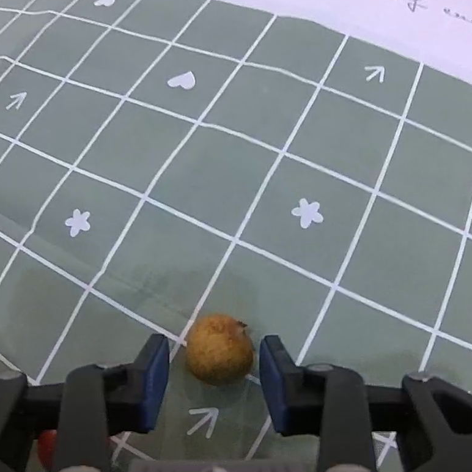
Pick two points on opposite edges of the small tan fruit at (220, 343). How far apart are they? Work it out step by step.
Real size ≈ 2.6 cm
Endpoints: (220, 314), (220, 384)
Apparent size = 384 - 314 = 70 px
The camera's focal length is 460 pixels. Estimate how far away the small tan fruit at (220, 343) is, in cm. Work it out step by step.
Depth = focal length * real size / apparent size = 460 * 2.6 / 70 = 17.1 cm
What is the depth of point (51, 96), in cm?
24.8
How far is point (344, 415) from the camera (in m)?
0.078
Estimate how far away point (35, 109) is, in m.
0.246
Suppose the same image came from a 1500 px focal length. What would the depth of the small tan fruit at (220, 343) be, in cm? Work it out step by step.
Depth = focal length * real size / apparent size = 1500 * 2.6 / 70 = 55.7 cm
